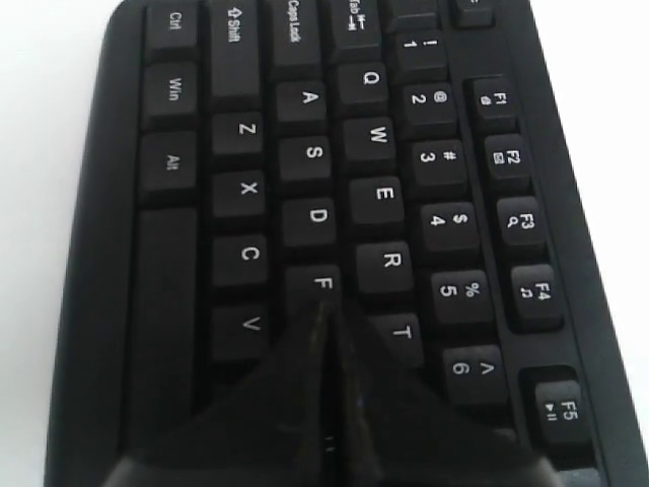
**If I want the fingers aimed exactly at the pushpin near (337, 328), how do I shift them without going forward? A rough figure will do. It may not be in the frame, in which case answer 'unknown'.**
unknown

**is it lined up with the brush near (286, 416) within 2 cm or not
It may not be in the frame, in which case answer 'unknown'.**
unknown

